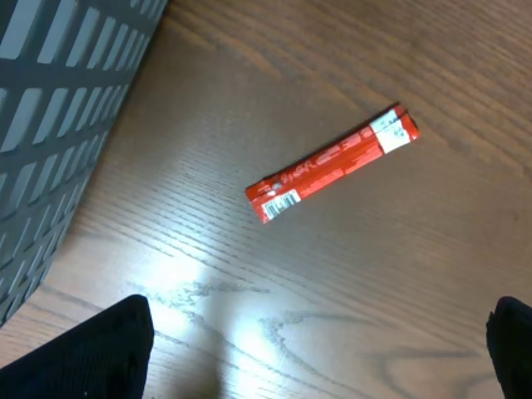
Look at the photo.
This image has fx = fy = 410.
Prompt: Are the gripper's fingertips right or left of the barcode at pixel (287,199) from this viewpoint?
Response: right

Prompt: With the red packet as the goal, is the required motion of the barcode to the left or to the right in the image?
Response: right

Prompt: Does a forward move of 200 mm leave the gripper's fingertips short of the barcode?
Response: yes

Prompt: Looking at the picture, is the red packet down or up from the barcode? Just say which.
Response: up

